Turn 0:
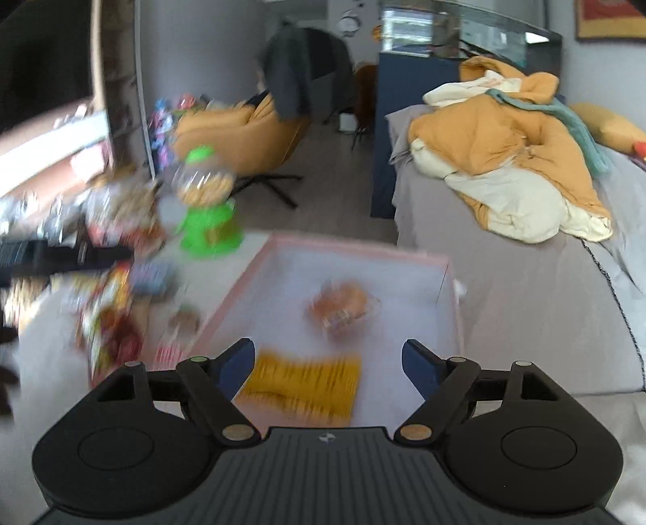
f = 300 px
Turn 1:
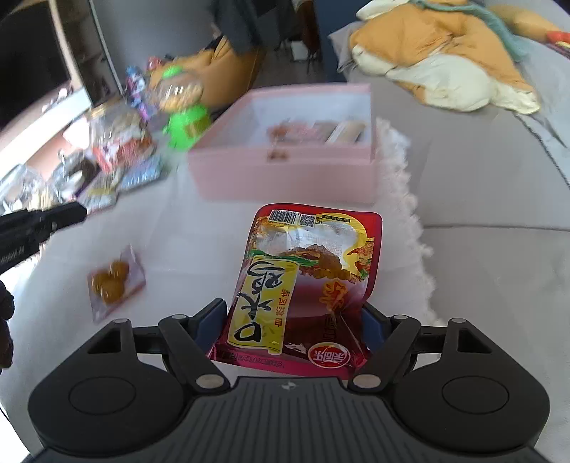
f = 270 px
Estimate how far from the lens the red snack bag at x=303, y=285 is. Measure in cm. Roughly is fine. 13 cm
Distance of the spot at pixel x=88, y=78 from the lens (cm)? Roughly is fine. 154 cm
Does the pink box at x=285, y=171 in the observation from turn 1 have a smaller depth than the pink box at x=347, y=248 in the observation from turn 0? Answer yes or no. Yes
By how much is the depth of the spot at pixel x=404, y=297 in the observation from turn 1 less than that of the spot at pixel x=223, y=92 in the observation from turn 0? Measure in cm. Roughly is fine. 302 cm
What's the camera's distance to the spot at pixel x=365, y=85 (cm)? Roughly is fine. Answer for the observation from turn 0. 205 cm
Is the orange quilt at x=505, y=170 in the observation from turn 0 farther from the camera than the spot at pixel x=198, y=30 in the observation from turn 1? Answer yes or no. No
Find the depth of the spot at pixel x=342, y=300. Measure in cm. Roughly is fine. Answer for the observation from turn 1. 13 cm
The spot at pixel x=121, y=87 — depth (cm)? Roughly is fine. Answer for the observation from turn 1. 190 cm
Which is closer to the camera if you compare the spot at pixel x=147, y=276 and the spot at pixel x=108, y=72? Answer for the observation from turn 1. The spot at pixel x=147, y=276
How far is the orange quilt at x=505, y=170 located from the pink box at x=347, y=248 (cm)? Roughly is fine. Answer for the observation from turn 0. 59 cm
